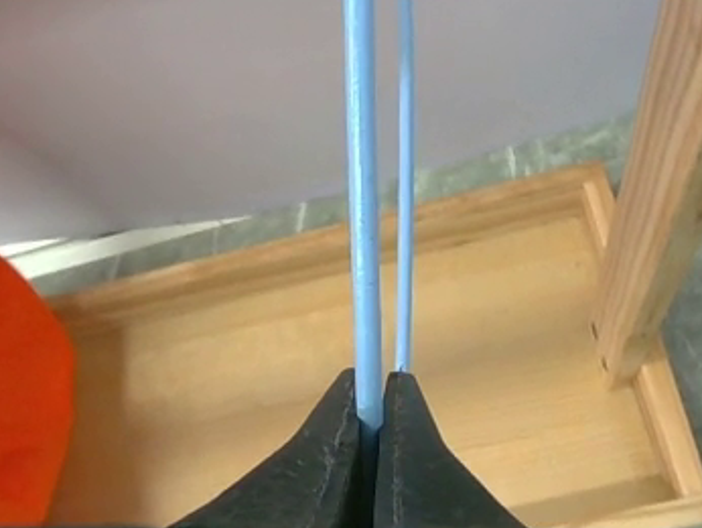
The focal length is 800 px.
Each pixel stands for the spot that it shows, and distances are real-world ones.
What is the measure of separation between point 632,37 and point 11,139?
41.7 cm

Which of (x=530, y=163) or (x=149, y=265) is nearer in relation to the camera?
(x=530, y=163)

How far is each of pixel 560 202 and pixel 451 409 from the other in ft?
0.518

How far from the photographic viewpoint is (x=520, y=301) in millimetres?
538

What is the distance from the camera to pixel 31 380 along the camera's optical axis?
1.674 ft

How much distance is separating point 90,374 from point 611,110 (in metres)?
0.427

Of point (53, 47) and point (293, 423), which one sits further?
point (293, 423)

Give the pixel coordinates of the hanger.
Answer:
(364, 112)

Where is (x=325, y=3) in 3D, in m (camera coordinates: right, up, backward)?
(-0.014, 0.150, -0.466)

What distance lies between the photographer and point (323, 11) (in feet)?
1.543

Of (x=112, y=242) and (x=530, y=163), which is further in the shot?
(x=112, y=242)

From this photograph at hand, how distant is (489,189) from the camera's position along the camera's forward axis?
0.526 m

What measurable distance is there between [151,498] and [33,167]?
0.245 meters

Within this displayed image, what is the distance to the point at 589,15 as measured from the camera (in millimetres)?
495

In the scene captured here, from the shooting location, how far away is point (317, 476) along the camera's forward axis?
93 mm

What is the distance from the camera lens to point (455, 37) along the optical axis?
0.499 meters

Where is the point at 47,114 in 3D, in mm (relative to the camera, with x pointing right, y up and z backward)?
(-194, 96, -528)

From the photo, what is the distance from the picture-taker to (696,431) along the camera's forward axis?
1.595 ft
